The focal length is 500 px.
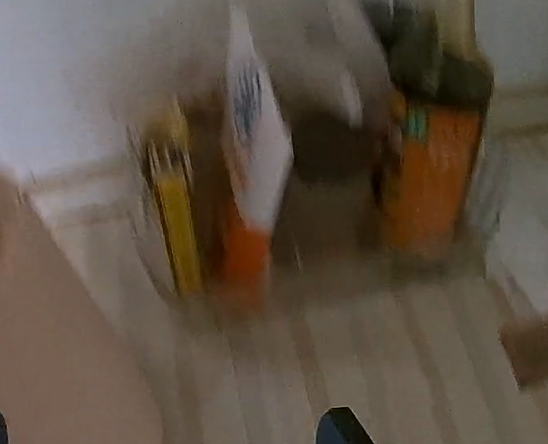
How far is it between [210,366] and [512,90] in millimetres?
404

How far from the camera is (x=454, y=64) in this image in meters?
0.261

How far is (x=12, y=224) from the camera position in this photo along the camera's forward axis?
0.534 feet

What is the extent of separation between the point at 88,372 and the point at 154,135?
16.0 centimetres

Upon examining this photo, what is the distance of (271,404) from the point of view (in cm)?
31.2

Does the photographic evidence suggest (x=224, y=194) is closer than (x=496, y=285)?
Yes

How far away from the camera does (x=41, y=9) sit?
0.974 ft

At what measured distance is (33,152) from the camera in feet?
1.246

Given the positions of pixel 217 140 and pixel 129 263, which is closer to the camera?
pixel 217 140

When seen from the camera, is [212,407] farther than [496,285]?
No

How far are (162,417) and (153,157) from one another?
17.1 cm

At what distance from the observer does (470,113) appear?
26.2 cm

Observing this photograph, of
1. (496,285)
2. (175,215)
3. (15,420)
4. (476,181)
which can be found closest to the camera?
(15,420)

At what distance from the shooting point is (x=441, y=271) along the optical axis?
36.8 cm

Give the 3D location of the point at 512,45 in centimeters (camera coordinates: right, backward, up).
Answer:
(23.8, -42.0, 17.3)

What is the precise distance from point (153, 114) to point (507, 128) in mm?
379

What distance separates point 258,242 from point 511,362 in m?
0.209

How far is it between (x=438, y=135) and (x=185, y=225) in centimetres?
15.8

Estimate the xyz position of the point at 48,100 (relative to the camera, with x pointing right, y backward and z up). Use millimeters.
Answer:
(-171, -350, 100)

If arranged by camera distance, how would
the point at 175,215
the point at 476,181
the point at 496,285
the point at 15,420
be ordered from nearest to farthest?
the point at 15,420, the point at 175,215, the point at 476,181, the point at 496,285

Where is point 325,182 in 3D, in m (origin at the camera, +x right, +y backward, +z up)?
(0.031, -0.296, 0.024)

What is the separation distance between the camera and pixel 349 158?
30.1cm

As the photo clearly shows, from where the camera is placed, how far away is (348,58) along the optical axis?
28.9 centimetres
